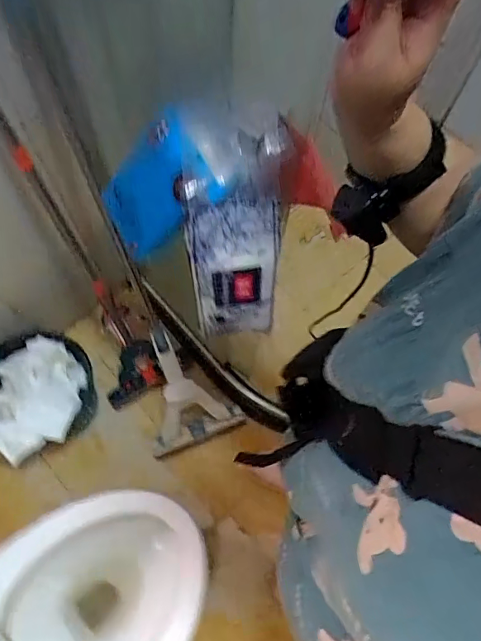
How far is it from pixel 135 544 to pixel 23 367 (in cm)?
52.6

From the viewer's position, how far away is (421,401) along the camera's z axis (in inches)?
12.11

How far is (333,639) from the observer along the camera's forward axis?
1.935 ft

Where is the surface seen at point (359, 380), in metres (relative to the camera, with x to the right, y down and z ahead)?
(0.094, 0.047, 0.370)

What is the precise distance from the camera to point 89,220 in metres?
1.126

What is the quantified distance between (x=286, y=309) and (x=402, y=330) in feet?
4.136

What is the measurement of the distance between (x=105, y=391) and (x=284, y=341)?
620 millimetres

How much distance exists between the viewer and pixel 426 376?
0.999ft

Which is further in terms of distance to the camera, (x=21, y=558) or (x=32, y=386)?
(x=32, y=386)

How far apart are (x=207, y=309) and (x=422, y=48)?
0.384m

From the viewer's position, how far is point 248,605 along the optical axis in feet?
3.953

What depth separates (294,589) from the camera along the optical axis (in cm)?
71.3

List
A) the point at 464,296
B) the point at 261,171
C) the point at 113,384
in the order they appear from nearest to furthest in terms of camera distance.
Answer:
1. the point at 464,296
2. the point at 261,171
3. the point at 113,384

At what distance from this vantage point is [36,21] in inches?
21.84

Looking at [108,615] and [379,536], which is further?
[108,615]

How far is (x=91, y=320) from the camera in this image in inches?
63.20

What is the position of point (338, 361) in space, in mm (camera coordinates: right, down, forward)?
(88, 37, 421)

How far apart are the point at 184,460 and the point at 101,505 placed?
0.419m

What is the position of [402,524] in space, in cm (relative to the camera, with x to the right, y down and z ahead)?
(10.0, 12.7, 29.0)

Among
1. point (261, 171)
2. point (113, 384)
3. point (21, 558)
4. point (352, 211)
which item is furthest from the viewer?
point (113, 384)

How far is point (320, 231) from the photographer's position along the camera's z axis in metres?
1.735

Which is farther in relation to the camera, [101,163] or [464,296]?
[101,163]

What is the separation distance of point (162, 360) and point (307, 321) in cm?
65.4
